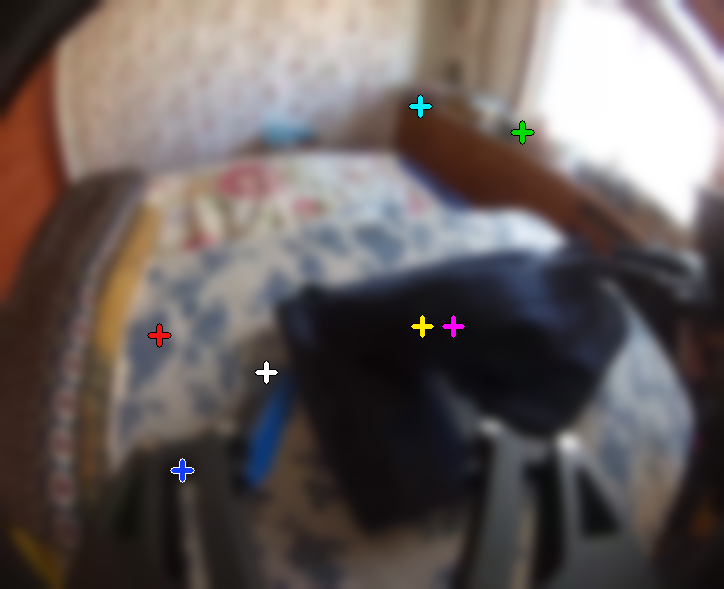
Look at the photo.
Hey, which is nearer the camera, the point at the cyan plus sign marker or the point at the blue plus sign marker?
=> point at the blue plus sign marker
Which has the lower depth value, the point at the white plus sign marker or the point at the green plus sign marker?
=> point at the white plus sign marker
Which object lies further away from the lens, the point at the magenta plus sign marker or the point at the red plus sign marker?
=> point at the red plus sign marker
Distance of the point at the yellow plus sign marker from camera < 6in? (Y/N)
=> Y
